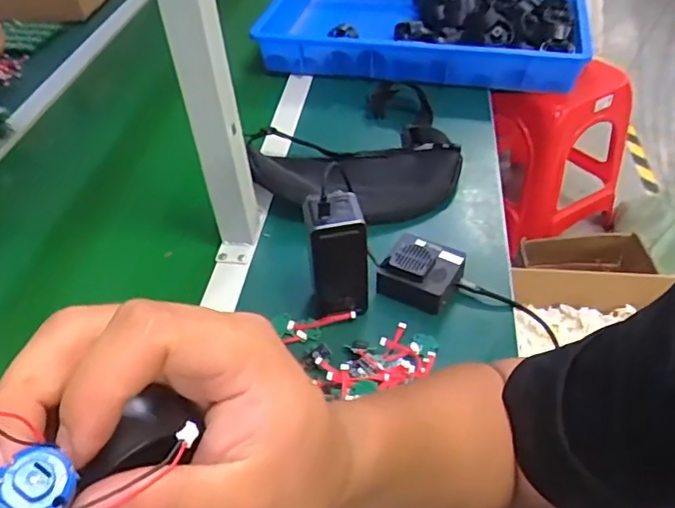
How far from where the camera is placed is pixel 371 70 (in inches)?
37.07

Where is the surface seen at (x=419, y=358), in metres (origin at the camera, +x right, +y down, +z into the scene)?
(0.080, 0.102, 0.570)

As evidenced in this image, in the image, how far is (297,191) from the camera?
0.729 metres

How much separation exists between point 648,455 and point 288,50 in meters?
0.814

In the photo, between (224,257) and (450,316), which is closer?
(450,316)

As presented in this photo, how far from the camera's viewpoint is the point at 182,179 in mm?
678

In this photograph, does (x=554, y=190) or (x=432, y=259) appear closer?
(x=432, y=259)

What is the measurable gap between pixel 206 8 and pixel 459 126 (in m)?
0.418

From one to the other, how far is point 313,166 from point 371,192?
10.4cm

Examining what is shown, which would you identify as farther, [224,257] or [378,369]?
[224,257]

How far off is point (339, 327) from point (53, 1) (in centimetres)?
107.3

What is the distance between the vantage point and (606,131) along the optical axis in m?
1.402

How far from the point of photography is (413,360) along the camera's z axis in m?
0.568

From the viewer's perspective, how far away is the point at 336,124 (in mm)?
900

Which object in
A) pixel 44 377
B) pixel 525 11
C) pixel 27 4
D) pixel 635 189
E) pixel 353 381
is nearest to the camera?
pixel 44 377

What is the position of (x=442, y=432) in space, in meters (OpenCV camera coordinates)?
(0.061, 0.104, 0.341)

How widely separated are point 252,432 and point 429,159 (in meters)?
0.618

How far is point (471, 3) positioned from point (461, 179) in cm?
34.2

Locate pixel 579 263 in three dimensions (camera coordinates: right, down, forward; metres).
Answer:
(0.542, 0.021, 1.312)

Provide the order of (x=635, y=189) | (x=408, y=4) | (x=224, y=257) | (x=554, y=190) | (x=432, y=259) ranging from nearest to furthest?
1. (x=432, y=259)
2. (x=224, y=257)
3. (x=408, y=4)
4. (x=554, y=190)
5. (x=635, y=189)

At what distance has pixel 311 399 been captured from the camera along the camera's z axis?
0.211 metres

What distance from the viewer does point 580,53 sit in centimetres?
82.3

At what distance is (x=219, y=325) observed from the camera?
0.186 m
